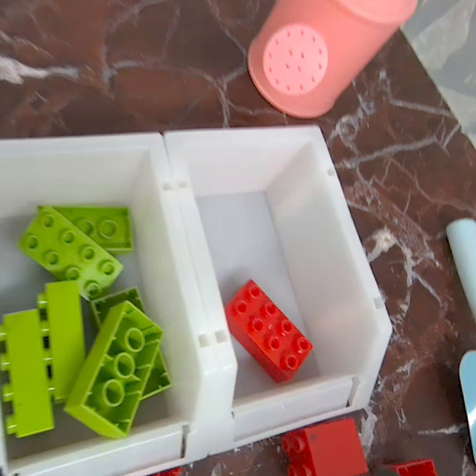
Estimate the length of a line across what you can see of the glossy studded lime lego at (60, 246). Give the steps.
Actual span ≈ 6.4 cm
Edge pixels: (29, 224), (112, 284)
Span in pixels = sqrt((112 - 29)^2 + (284 - 224)^2) = 102 px
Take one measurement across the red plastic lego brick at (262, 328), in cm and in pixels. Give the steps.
Actual span ≈ 6.3 cm
Edge pixels: (234, 298), (299, 368)
Span in pixels = sqrt((299 - 234)^2 + (368 - 298)^2) = 96 px
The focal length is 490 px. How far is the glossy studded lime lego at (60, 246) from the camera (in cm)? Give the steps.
Distance from the camera = focal length * actual span / span in pixels = 490 * 6.4 / 102 = 30.7 cm
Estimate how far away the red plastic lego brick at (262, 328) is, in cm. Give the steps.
Distance from the camera = focal length * actual span / span in pixels = 490 * 6.3 / 96 = 32.2 cm
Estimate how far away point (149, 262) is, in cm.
32.4
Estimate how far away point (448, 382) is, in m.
0.398
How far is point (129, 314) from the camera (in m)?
0.297
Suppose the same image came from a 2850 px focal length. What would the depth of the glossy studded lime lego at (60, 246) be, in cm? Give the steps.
Distance from the camera = focal length * actual span / span in pixels = 2850 * 6.4 / 102 = 178.8 cm
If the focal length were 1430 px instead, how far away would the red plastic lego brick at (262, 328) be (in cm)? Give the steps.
Distance from the camera = focal length * actual span / span in pixels = 1430 * 6.3 / 96 = 93.8 cm
